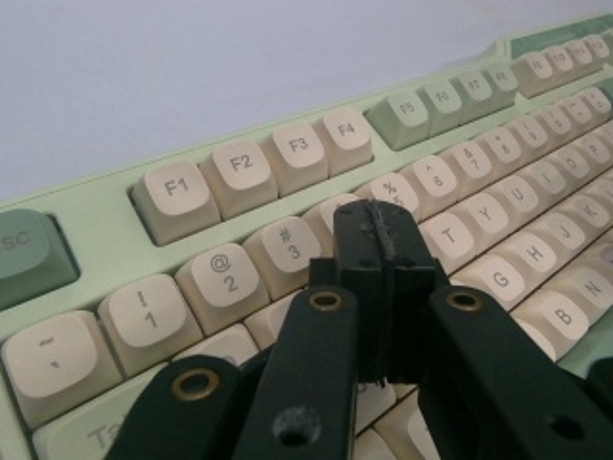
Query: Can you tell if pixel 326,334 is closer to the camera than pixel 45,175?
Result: Yes.
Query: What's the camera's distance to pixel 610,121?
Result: Looking through the camera, pixel 610,121 is about 7in away.
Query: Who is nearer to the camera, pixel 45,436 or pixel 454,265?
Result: Out of pixel 45,436 and pixel 454,265, closest to the camera is pixel 45,436.
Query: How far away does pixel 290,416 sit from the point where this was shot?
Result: The picture puts pixel 290,416 at a depth of 2in.
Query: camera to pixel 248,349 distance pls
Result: The camera depth at pixel 248,349 is 4in.
